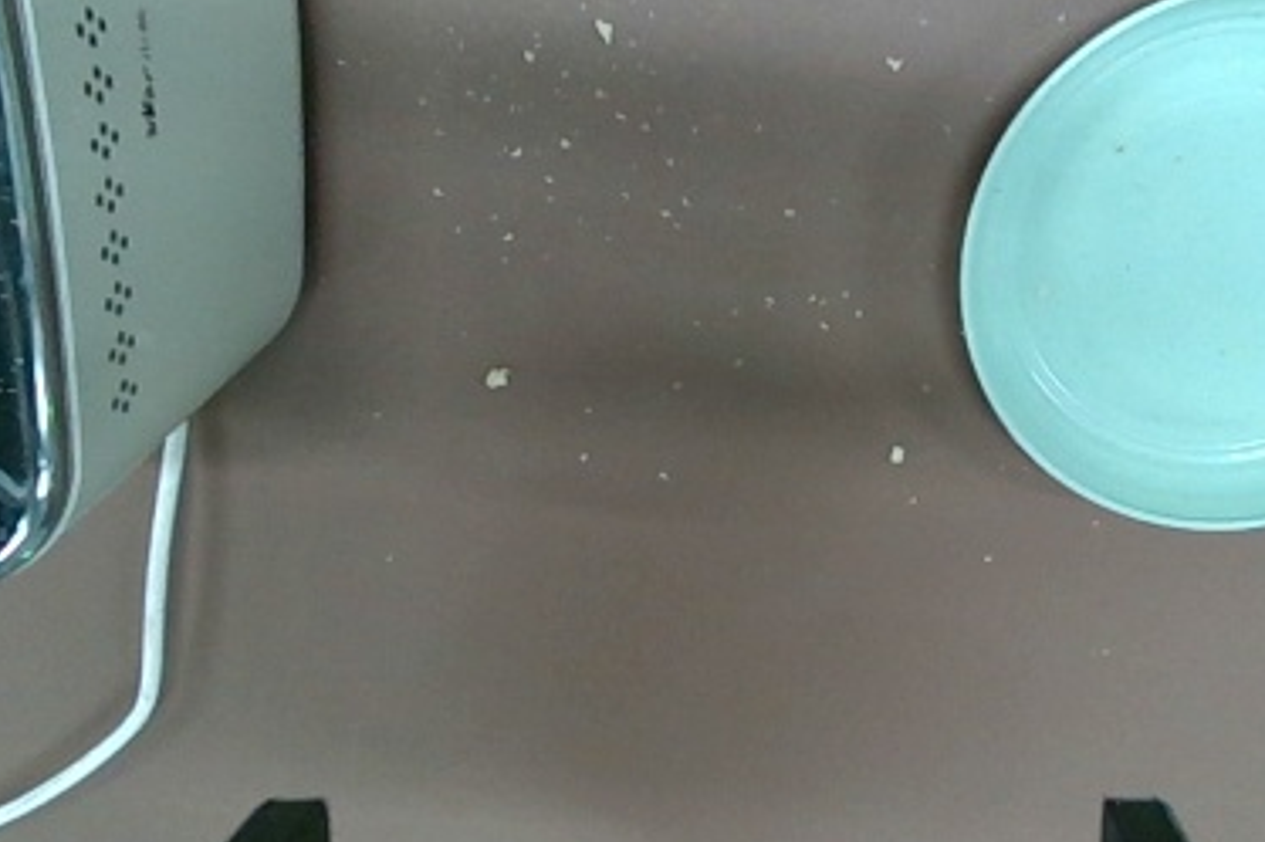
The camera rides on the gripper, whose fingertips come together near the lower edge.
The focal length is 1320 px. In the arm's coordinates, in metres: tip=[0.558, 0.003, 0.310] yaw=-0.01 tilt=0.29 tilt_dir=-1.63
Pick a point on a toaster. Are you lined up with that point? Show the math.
Toaster: pixel (5, 49)
Where the gripper would land: (783, 170)
Error right in the picture ~ -0.155 m
Error up in the picture ~ 0.076 m
Picture right, in the arm's axes = (cos(yaw), sin(yaw)) = (cos(-0.01), sin(-0.01)) = (1.000, -0.010)
Picture up, in the arm's axes = (-sin(yaw), cos(yaw)) = (0.010, 1.000)
Move = error right * picture right + error up * picture up = -0.155 * (1.000, -0.010) + 0.076 * (0.010, 1.000) = (-0.154, 0.078) m
New position = tip + move = (0.558, 0.003) + (-0.154, 0.078) = (0.404, 0.081) m
Length of the move = sqrt((-0.154)**2 + 0.078**2) = 0.173 m
Lined up (within 0.02 m)? 0.173 >= 0.02, so no
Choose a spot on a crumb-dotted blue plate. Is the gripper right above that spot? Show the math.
Crumb-dotted blue plate: pixel (1253, 235)
Where the gripper would land: (783, 170)
Error right in the picture ~ 0.166 m
Error up in the picture ~ -0.025 m
Picture right, in the arm's axes = (cos(yaw), sin(yaw)) = (cos(-0.01), sin(-0.01)) = (1.000, -0.010)
Picture up, in the arm's axes = (-sin(yaw), cos(yaw)) = (0.010, 1.000)
Move = error right * picture right + error up * picture up = 0.166 * (1.000, -0.010) + (-0.025) * (0.010, 1.000) = (0.166, -0.027) m
New position = tip + move = (0.558, 0.003) + (0.166, -0.027) = (0.724, -0.024) m
Length of the move = sqrt(0.166**2 + (-0.027)**2) = 0.168 m
Lined up (within 0.02 m)? 0.168 >= 0.02, so no
